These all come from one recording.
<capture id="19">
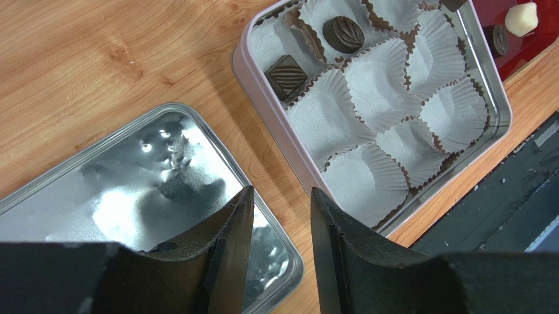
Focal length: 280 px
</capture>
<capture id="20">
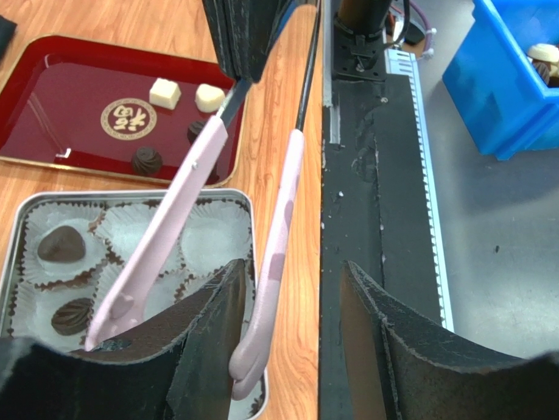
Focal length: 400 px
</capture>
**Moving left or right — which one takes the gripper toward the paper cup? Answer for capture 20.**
Left.

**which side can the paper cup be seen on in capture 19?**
Right.

